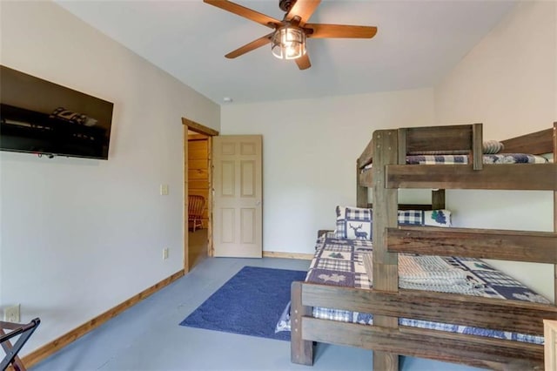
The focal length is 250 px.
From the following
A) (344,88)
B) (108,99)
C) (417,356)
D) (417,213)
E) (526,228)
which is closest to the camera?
(417,356)

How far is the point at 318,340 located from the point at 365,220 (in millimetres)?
1701

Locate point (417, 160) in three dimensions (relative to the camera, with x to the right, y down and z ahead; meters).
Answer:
(0.80, -0.14, 1.47)

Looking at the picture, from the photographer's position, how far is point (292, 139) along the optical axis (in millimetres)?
4004

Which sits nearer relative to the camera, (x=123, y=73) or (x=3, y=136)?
(x=3, y=136)

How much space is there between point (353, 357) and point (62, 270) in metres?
2.19

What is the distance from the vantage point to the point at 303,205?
3971 mm

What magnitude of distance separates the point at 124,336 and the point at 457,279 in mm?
2430

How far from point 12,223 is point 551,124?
3.41 metres

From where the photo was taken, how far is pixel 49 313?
178cm

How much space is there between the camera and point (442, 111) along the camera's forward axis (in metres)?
3.22

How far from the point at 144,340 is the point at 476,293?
7.61 feet

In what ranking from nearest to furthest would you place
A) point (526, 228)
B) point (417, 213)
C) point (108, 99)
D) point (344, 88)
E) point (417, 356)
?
point (417, 356) → point (526, 228) → point (108, 99) → point (417, 213) → point (344, 88)

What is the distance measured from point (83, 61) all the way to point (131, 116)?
565 mm

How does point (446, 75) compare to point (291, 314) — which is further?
point (446, 75)

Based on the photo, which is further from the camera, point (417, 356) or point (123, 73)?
point (123, 73)

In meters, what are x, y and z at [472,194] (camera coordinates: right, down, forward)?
(1.92, 0.09, 2.52)

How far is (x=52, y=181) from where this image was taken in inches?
71.1

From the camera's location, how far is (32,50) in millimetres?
1684

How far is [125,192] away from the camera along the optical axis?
2.42 meters

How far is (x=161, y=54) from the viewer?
8.25 feet

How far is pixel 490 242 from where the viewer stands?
1311 mm

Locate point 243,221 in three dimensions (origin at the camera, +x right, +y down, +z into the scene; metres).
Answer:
(-0.56, 0.58, 4.07)
